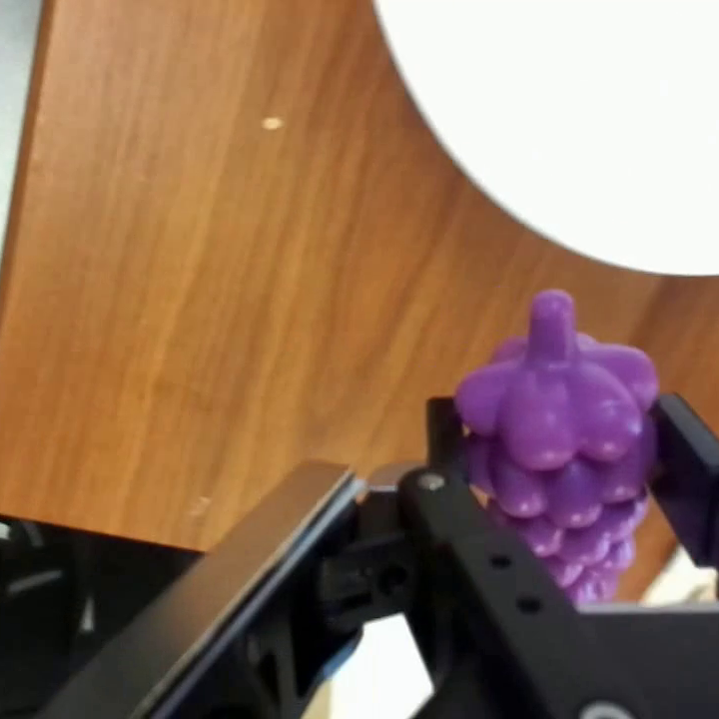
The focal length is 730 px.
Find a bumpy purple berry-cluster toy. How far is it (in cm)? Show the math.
Position in the image: (553, 402)
Opposite edges: (484, 367), (645, 508)
Size in pixels = sqrt((645 - 484)**2 + (508 - 367)**2) = 214 px
Real size ~ 4.9 cm
Depth = focal length * real size / size in pixels = 730 * 4.9 / 214 = 16.7 cm
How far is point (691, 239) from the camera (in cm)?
22.4
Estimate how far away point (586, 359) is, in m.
0.170
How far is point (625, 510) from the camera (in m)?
0.168
